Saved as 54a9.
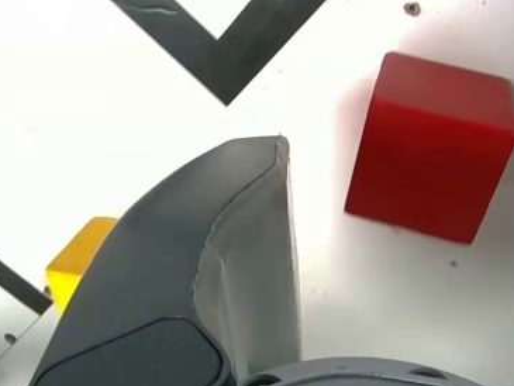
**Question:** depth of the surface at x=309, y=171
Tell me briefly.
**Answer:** 214 mm from the camera.

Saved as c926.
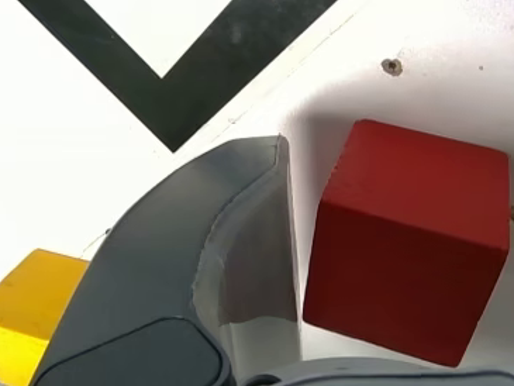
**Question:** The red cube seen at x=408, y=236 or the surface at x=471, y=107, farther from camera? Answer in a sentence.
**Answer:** The farther one is the surface at x=471, y=107.

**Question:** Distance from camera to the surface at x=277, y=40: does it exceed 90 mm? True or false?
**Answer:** True.

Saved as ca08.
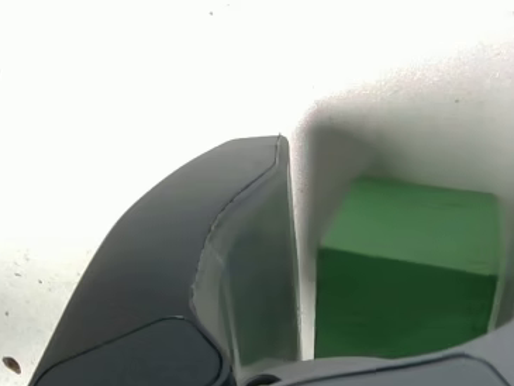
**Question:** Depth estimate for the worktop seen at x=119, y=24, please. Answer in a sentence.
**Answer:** The worktop seen at x=119, y=24 sits about 164 mm away.

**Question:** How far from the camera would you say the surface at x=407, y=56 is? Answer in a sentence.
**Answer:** I'd say 138 mm.

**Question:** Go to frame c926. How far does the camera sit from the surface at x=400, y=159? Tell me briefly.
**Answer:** 131 mm from the camera.

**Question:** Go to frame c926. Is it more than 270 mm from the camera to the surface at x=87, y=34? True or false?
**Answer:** False.

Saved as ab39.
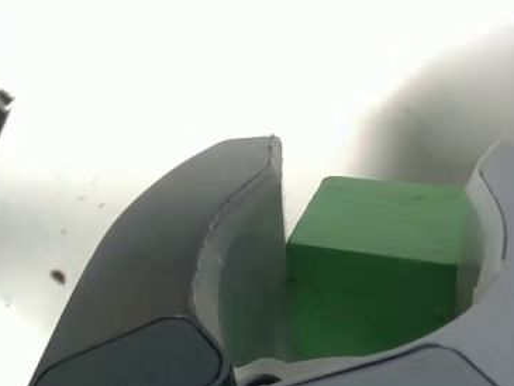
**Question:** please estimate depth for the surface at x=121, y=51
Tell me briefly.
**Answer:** Estimated at 231 mm.

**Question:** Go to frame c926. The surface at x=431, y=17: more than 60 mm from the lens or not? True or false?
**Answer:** True.

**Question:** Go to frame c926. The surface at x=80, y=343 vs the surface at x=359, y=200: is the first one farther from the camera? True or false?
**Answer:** False.

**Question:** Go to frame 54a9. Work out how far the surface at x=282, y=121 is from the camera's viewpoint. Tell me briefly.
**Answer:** 205 mm or so.

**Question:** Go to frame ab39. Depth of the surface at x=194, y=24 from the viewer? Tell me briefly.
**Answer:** Depth: 214 mm.

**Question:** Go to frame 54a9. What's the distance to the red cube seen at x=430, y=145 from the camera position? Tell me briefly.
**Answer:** Depth: 149 mm.

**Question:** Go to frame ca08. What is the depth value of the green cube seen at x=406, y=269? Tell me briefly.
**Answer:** Looks like 116 mm.

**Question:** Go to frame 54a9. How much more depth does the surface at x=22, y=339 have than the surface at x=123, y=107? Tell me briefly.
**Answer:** 116 mm more distance.

